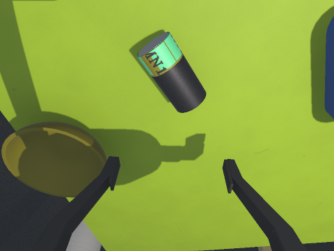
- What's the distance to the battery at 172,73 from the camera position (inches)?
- 5.3 in
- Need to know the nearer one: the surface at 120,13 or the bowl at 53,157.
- The surface at 120,13
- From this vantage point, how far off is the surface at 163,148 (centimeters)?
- 21.0 cm
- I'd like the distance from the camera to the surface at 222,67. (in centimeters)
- 15.9 cm
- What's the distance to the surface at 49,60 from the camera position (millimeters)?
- 159 mm
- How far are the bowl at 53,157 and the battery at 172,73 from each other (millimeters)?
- 153 mm
